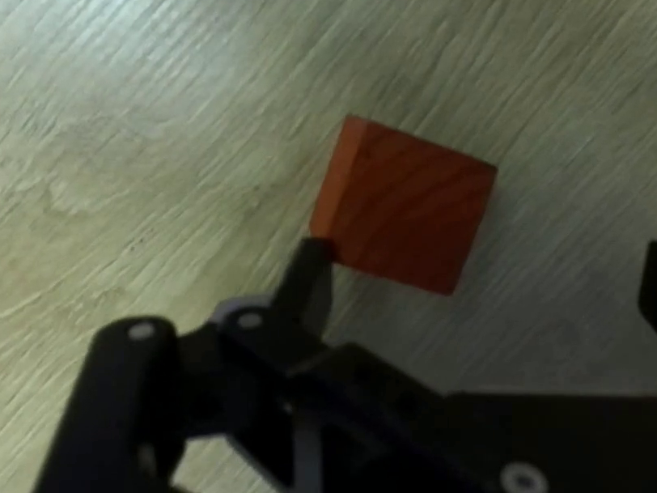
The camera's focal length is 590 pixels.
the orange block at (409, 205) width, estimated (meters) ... 0.04
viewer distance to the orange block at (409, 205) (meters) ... 0.16
